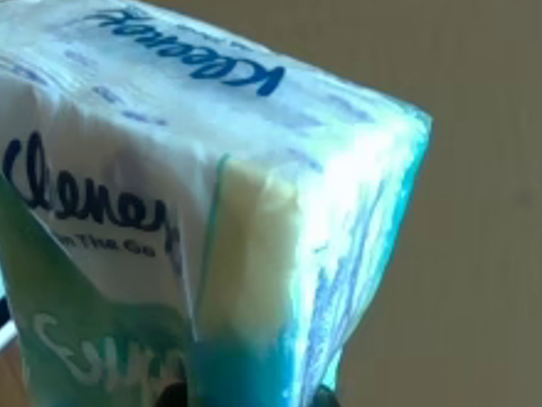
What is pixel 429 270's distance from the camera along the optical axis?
1.024ft

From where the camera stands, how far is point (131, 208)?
83 millimetres

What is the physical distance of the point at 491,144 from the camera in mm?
277

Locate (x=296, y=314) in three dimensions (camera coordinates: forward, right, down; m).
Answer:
(0.075, 0.002, 0.010)

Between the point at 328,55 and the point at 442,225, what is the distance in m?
0.08

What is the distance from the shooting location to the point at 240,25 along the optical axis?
270 millimetres

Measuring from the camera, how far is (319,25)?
10.41 inches

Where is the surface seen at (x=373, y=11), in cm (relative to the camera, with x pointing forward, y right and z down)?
(25.8, 3.3, -6.3)

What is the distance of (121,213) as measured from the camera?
0.08 metres

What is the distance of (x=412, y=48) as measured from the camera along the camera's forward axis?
0.863ft

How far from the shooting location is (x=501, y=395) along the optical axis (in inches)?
13.40

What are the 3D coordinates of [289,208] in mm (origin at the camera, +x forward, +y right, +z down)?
(71, 2, 0)

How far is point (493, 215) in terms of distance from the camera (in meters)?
0.29

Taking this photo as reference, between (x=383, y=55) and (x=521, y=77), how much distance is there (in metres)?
0.04

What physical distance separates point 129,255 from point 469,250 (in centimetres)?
23.5
